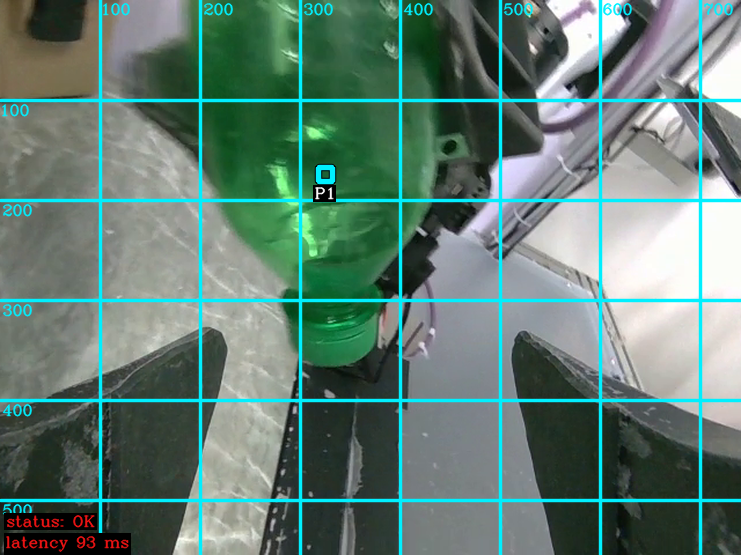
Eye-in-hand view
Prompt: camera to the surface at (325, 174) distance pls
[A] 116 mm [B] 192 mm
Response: [A]

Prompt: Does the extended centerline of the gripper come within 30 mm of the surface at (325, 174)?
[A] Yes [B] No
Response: [B]

